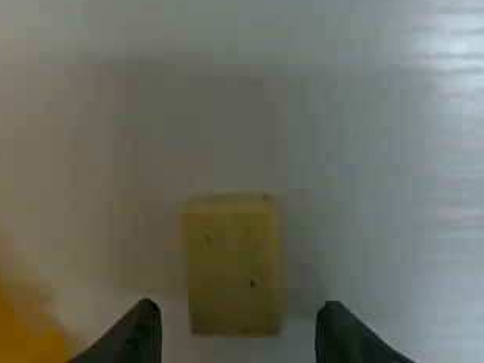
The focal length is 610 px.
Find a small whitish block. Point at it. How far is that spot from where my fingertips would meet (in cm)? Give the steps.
Where the fingertips would meet: pixel (237, 314), depth ≈ 14.9 cm
Small whitish block: pixel (232, 232), depth ≈ 13.6 cm
Forward = object depth − fingertip depth = 13.6 − 14.9 = -1.3 cm
Right of the fingertips ≈ -0.1 cm
Down from the fingertips ≈ -2.0 cm
Straight-line distance = √(forward² + right² + down²) = √((-1.3)² + (-0.1)² + (-2.0)²) = 2.4 cm
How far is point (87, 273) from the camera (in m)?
0.160
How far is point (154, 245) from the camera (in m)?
0.155
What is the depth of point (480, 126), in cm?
13.5
